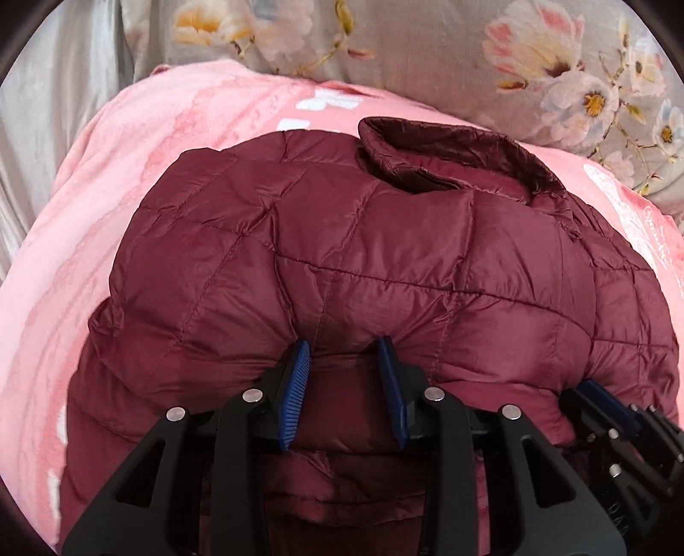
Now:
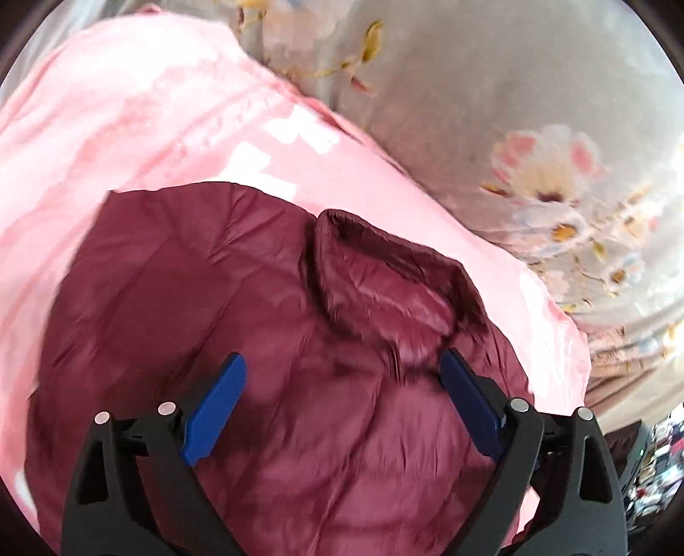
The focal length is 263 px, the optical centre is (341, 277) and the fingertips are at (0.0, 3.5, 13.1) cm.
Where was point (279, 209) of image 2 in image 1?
[326, 134]
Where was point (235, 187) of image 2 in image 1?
[286, 132]
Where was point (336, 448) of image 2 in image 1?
[434, 267]
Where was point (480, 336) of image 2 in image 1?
[557, 193]
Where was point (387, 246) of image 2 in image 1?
[429, 134]
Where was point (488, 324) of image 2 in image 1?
[562, 186]
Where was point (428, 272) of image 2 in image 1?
[481, 153]
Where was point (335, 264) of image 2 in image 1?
[385, 147]
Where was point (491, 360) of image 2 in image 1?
[582, 221]
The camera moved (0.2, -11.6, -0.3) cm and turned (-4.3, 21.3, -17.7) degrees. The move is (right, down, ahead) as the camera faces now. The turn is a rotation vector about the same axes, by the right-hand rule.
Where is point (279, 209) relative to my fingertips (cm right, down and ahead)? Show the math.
In image 1: (326, 134)
Lens distortion: too large to triangulate
Depth by eye ≈ 21.9 cm
Right of the camera ≈ -5.4 cm
Down from the camera ≈ -6.0 cm
Offset = (right, down, depth) - fingertips = (-5.4, -6.0, 21.9) - (0.0, 3.5, 13.1) = (-5.4, -9.5, 8.8) cm
Would closing now pinch that exact spot? no
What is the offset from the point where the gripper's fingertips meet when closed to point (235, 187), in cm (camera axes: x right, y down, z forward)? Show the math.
In image 1: (286, 132)
Lens distortion: too large to triangulate
Depth by eye ≈ 20.3 cm
Right of the camera ≈ -9.1 cm
Down from the camera ≈ -7.7 cm
Offset = (right, down, depth) - fingertips = (-9.1, -7.7, 20.3) - (0.0, 3.5, 13.1) = (-9.1, -11.2, 7.2) cm
Would closing now pinch that exact spot? no
